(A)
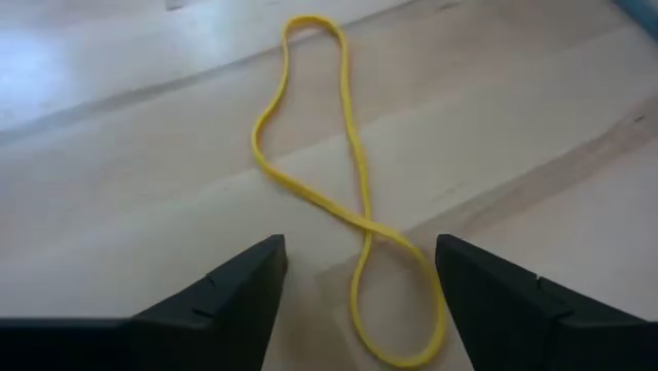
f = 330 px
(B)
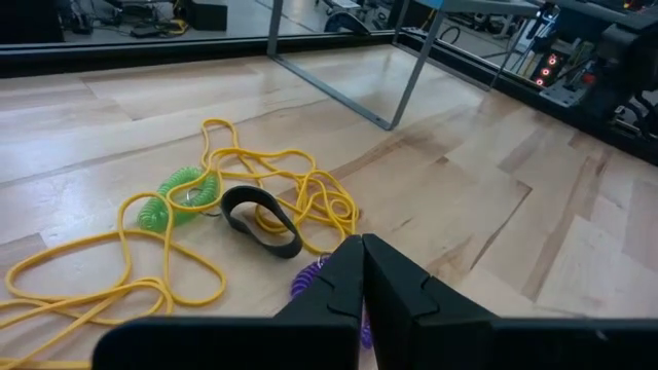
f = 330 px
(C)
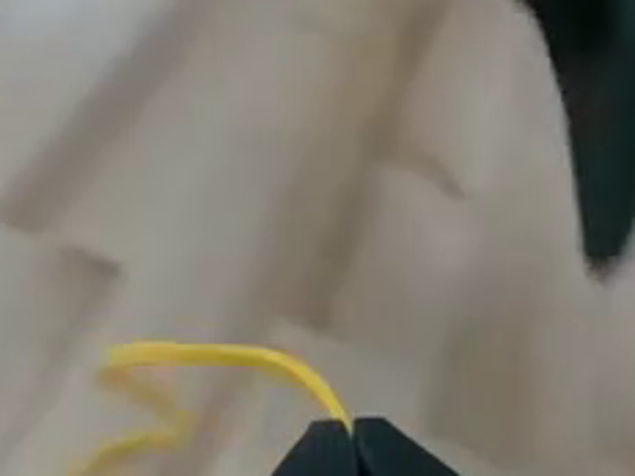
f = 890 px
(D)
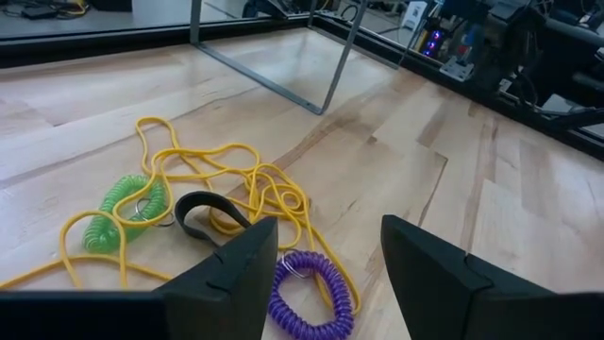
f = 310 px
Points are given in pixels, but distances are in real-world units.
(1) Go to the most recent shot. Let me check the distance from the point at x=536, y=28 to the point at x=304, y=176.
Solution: 49.7 cm
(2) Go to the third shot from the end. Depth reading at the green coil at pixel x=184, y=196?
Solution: 20.6 cm
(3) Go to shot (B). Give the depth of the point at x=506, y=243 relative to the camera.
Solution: 26.0 cm
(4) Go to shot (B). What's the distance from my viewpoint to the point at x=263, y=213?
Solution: 21.8 cm
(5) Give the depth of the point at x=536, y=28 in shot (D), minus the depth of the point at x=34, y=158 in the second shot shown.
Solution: 27.7 cm
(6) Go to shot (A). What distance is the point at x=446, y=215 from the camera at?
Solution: 11.9 cm
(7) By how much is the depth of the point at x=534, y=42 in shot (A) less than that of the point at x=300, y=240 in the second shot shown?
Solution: 4.5 cm
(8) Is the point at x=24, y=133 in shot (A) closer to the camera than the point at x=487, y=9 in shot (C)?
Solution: yes
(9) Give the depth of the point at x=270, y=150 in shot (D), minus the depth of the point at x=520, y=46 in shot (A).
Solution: 11.9 cm
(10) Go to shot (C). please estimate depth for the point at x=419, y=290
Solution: 25.3 cm
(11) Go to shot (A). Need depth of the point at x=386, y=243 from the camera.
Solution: 11.3 cm
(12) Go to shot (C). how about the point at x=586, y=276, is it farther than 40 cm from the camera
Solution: no
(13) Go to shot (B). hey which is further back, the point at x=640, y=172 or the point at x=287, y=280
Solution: the point at x=640, y=172
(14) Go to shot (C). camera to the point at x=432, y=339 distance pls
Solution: 24.1 cm
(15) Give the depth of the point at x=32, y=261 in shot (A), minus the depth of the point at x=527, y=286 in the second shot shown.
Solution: -12.4 cm
